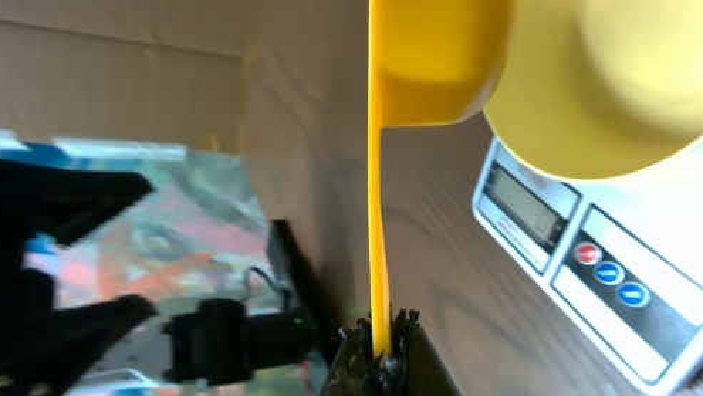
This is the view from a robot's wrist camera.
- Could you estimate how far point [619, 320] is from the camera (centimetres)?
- 20.9 centimetres
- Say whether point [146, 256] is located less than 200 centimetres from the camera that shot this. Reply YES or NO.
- YES
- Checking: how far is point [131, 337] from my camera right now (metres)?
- 0.467 metres
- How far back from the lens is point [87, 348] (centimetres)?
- 21.0 centimetres
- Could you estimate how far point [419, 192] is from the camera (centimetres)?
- 38.7 centimetres
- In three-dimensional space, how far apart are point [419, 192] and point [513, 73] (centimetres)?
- 19.2 centimetres
